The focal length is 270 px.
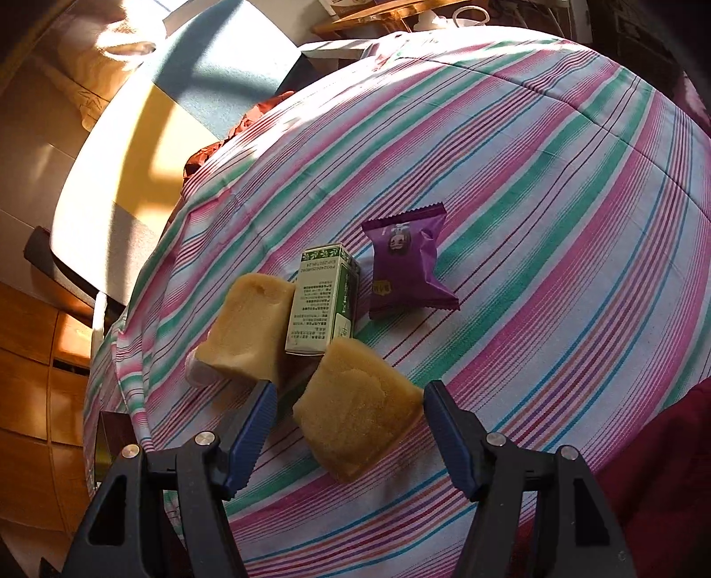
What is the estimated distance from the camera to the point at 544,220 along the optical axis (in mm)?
139

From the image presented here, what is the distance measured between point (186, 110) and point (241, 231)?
0.672 meters

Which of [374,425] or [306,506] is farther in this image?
[306,506]

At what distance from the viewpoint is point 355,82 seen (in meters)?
0.303

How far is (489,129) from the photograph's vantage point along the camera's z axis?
0.180 metres

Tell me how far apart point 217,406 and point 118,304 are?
1065 mm

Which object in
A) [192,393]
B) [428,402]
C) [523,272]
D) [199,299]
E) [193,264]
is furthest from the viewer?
[193,264]

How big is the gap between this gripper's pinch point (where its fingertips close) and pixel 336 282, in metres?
0.065

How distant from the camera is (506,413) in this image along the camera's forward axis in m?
0.120

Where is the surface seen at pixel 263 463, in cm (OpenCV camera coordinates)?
(-6.6, 11.8, 18.0)

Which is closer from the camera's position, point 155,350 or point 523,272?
point 523,272

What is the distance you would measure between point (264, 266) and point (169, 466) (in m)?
0.207

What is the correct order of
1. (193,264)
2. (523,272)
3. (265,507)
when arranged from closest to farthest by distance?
(523,272), (265,507), (193,264)

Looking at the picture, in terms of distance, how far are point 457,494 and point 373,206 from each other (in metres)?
0.210

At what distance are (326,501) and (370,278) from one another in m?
0.157

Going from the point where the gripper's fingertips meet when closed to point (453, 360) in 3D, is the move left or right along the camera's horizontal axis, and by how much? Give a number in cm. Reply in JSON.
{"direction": "right", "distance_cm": 5.8}

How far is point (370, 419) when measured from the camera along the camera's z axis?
126 millimetres

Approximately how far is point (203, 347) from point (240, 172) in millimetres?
277

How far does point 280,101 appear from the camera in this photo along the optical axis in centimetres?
52.0

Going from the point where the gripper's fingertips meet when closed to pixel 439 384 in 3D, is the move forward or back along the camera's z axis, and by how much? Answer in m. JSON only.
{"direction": "back", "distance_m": 0.021}

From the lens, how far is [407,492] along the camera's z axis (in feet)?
0.421

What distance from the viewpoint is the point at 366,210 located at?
210 millimetres

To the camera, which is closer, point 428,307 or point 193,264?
point 428,307

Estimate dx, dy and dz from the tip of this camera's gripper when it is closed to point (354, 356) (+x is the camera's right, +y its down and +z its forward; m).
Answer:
(0.002, -0.013, 0.009)

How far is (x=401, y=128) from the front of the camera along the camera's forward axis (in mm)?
225

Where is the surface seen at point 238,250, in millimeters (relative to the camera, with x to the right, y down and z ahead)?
(-119, -65, 272)

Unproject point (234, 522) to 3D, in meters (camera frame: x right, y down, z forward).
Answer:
(-0.101, 0.187, 0.171)
